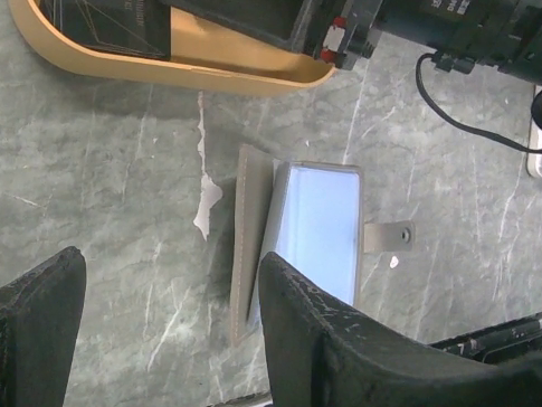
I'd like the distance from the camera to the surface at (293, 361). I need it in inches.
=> 4.0
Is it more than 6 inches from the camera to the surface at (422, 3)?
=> Yes.
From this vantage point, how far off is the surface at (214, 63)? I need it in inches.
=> 11.3
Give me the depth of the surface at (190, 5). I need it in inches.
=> 8.8
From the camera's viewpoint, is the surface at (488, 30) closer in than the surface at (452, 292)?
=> Yes.
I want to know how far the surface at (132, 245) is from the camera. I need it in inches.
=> 10.2
